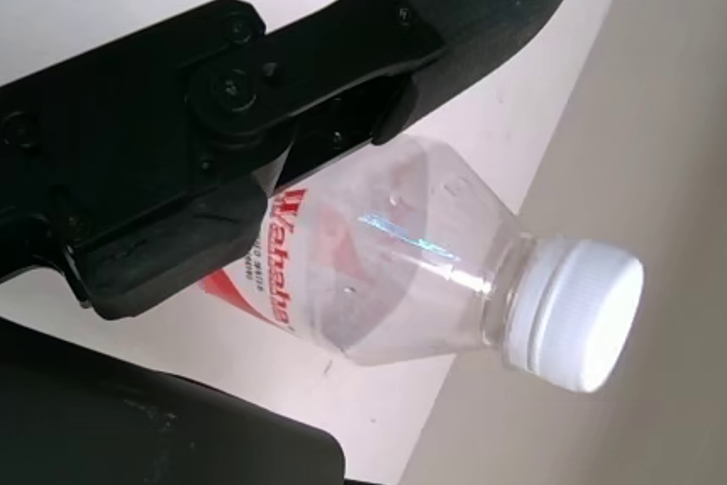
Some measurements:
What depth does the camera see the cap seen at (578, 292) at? The cap seen at (578, 292) sits about 0.139 m away.
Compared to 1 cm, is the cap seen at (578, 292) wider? Yes
